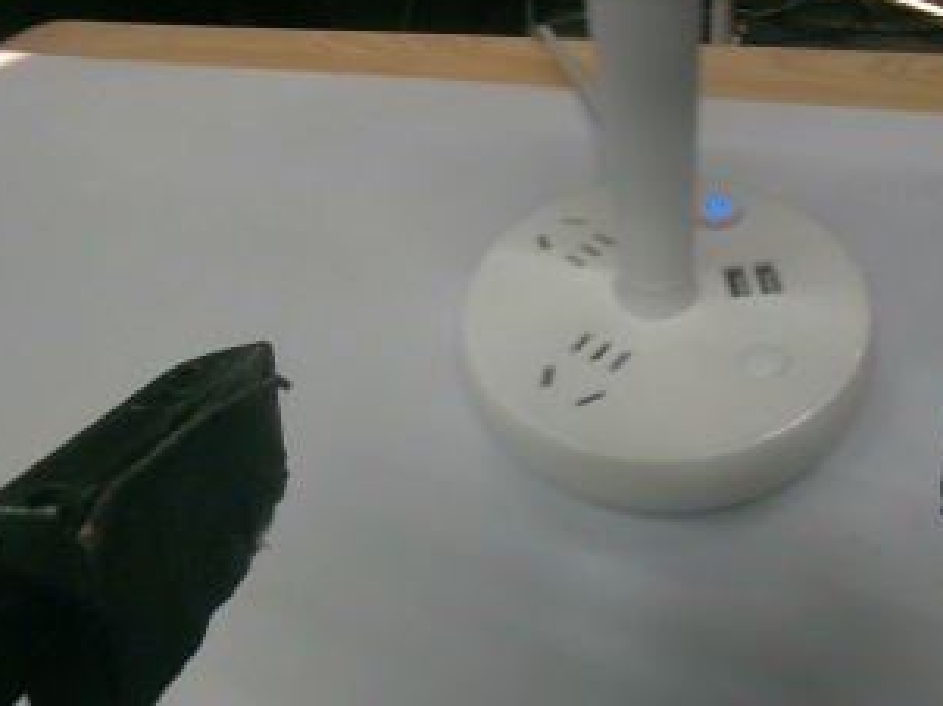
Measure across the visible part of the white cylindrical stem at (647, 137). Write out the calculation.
Real size ≈ 2.1 cm
Edge pixels: (601, 137), (694, 137)
Size in pixels = 694 − 601 = 93 px
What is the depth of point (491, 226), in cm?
27.8
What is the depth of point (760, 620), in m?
0.16
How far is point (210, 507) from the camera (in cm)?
6.9
